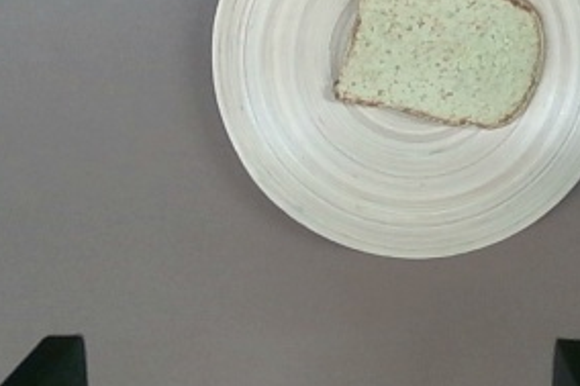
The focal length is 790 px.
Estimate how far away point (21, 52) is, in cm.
62.6
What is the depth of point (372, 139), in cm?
61.9
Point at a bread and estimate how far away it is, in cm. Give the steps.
Location: (448, 47)
Endpoints: (356, 23), (538, 77)
Apparent size = √((538 − 356)² + (77 − 23)²) = 190 px
True size ≈ 14.1 cm
Distance from the camera = focal length × true size ÷ apparent size = 790 × 14.1 ÷ 190 = 58.6 cm
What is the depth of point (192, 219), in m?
0.645
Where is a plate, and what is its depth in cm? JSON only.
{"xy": [384, 180], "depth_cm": 61.5}
